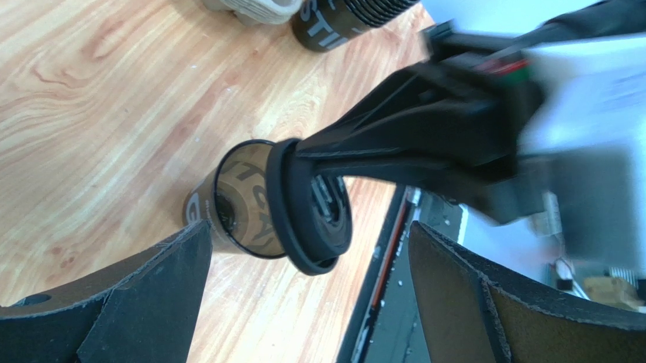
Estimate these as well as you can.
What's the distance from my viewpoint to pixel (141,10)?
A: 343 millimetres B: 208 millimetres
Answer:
A
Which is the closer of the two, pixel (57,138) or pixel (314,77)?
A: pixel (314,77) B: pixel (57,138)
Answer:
B
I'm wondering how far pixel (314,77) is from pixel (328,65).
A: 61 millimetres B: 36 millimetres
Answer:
B
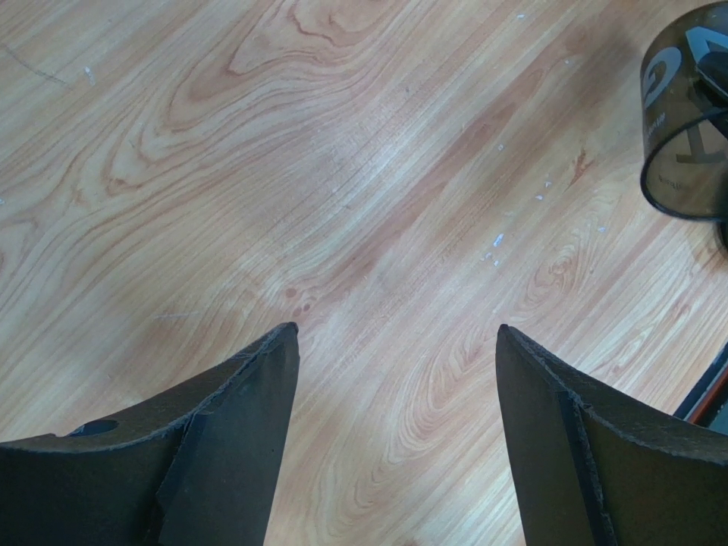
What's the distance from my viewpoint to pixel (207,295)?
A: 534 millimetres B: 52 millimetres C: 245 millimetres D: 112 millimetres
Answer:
C
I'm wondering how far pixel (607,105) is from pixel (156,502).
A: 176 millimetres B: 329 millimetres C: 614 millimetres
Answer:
B
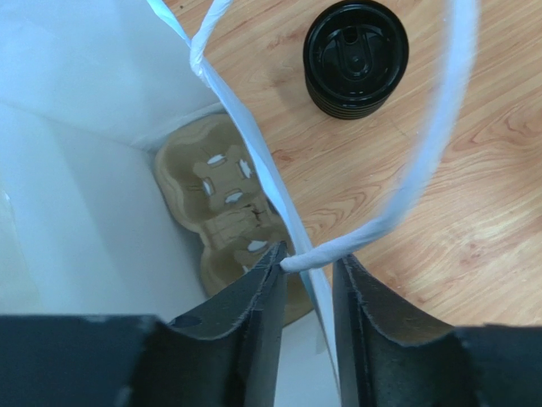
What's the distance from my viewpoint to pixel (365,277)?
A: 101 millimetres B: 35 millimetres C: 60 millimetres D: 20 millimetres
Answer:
A
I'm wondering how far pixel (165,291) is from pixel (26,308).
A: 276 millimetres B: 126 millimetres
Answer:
B
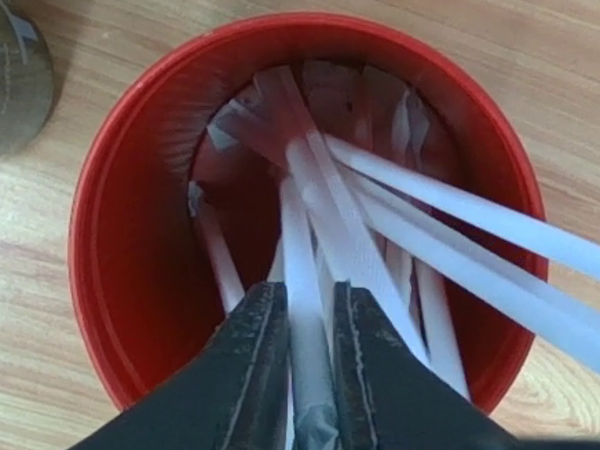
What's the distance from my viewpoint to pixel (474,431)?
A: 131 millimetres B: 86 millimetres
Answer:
B
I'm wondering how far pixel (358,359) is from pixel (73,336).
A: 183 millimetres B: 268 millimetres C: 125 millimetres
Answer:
B
